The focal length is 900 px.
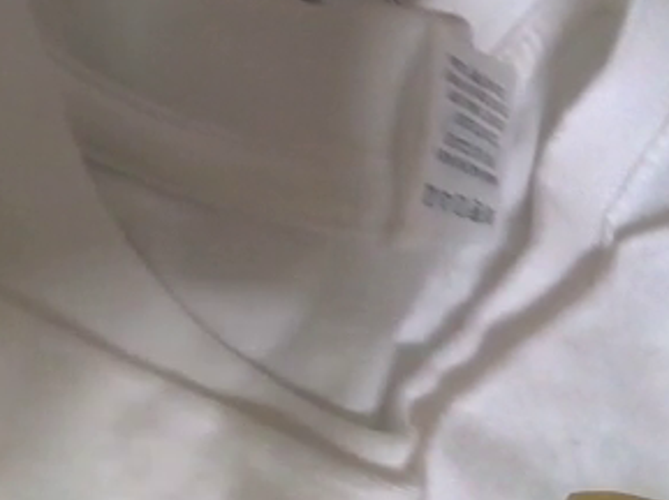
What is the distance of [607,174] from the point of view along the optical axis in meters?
0.19

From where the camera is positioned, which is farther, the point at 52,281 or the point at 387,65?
the point at 387,65

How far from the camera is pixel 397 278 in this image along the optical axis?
0.15 m

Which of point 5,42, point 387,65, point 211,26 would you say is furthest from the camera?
point 387,65

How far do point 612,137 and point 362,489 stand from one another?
9.1cm

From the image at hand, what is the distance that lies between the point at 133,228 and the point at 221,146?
0.02m

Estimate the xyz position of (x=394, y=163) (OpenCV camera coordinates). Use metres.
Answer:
(0.010, -0.015, 0.155)

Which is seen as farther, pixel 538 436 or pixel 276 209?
pixel 538 436

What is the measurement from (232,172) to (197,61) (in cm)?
1.7

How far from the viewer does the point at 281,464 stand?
137 millimetres

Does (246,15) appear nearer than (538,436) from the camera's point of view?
Yes

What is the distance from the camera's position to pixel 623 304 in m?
0.20

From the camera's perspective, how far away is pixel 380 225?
152 mm

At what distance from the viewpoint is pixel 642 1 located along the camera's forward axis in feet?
0.61

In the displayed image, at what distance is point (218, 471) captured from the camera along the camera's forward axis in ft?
0.42

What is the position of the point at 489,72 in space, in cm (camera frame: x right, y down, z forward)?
(2.9, -3.4, 17.2)

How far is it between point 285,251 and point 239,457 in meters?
0.03

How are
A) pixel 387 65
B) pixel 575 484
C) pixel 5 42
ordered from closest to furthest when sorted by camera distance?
pixel 5 42 → pixel 387 65 → pixel 575 484

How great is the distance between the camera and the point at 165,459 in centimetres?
12.4

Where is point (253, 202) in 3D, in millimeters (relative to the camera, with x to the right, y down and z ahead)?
(-12, -7, 136)

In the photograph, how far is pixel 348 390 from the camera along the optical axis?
14.6cm

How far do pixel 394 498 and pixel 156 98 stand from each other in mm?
76

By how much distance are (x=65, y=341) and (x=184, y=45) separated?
4.6cm
